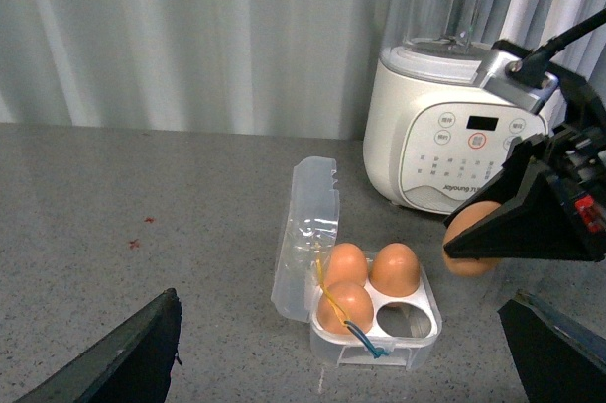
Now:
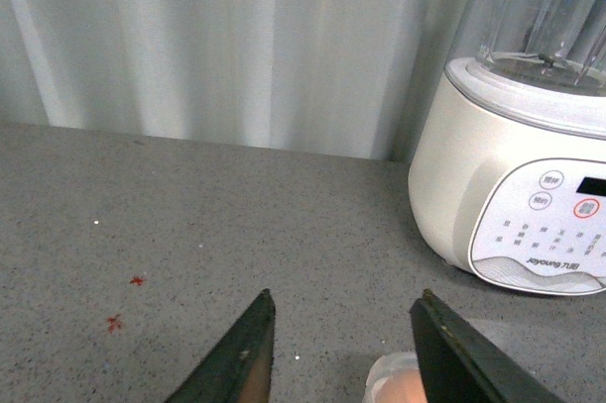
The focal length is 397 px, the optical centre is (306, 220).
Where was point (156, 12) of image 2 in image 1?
[157, 26]
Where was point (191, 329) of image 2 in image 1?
[190, 245]
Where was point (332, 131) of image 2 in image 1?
[306, 116]
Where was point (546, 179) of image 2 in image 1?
[443, 119]
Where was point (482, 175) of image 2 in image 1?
[401, 122]
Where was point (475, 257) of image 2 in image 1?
[405, 188]
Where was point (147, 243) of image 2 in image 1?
[156, 197]
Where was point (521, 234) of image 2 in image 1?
[434, 165]
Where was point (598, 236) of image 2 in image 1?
[491, 163]
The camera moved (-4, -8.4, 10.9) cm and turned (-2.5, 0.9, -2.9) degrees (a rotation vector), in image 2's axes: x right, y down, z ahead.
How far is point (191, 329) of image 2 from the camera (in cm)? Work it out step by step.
Match in image 1: (190, 245)
Lens distortion: small
With the camera's turn undone = (190, 245) rotated by (2.5, -0.9, 2.9) degrees = (183, 222)
Shift in y = 222 − 329 = -107 px
Pixels from centre = 222 − 220 = 2 px
Depth = (focal length × move down − pixels from centre × move ahead) / shift = (397 × (-8.4) − 2 × 10.9) / (-107) = (-3334.8 − 21.8) / (-107) = -3356.6 / (-107) = 31.4 cm
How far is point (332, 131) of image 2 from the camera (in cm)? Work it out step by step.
Match in image 1: (306, 116)
Lens distortion: small
With the camera's turn undone = (306, 116) rotated by (2.5, -0.9, 2.9) degrees = (305, 97)
Shift in y = 97 − 131 = -34 px
Pixels from centre = 97 − 220 = -123 px
Depth = (focal length × move down − pixels from centre × move ahead) / shift = (397 × (-8.4) − (-123) × 10.9) / (-34) = (-3334.8 − (-1340.7)) / (-34) = -1994.1 / (-34) = 58.6 cm
